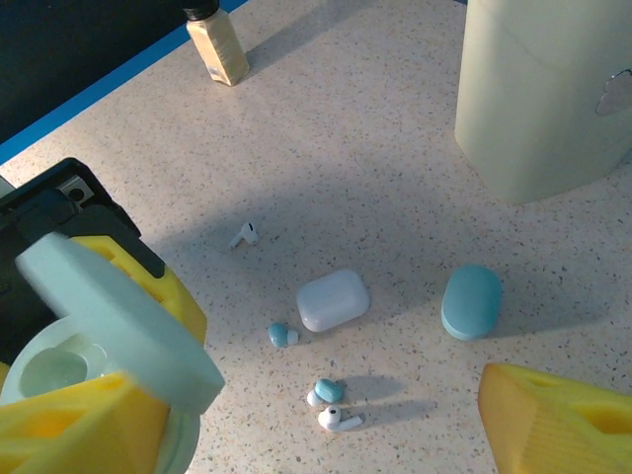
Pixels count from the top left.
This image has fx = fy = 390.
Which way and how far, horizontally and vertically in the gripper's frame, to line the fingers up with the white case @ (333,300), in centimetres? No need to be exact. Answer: 1 cm right and 11 cm down
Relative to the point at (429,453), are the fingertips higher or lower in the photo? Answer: higher
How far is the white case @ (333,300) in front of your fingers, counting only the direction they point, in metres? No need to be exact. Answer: approximately 0.20 m
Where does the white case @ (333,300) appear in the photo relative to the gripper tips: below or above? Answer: above
